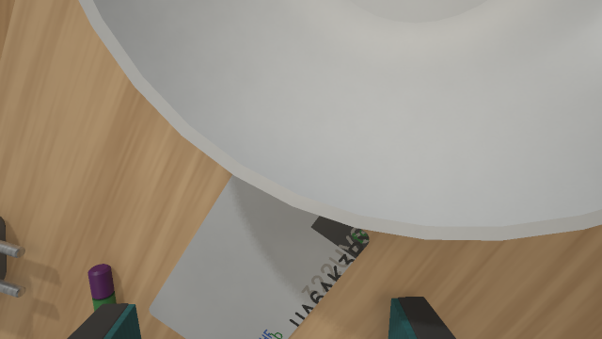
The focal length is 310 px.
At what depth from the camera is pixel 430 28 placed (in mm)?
90

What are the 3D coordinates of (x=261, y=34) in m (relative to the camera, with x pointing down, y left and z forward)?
(-0.038, 0.011, 0.089)

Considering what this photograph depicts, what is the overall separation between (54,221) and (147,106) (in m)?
0.068

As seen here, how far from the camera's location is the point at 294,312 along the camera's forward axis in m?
0.123

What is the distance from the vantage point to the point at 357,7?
0.092 metres

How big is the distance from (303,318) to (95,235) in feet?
0.302

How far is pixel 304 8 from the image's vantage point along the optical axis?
9.3cm

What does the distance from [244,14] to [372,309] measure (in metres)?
0.110

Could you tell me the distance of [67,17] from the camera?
11.0cm

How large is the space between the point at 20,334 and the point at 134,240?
0.087m

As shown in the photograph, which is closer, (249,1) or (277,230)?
(249,1)

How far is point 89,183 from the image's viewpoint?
0.125 m

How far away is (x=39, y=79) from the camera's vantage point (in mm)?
118

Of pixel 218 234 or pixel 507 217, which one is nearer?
pixel 507 217

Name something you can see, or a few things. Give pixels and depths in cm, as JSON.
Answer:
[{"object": "card", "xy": [254, 267], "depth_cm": 12.1}]

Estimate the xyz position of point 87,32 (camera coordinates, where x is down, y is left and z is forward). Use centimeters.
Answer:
(-4.8, 7.5, 11.0)

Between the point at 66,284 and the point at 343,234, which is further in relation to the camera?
the point at 66,284

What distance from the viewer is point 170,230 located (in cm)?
12.4
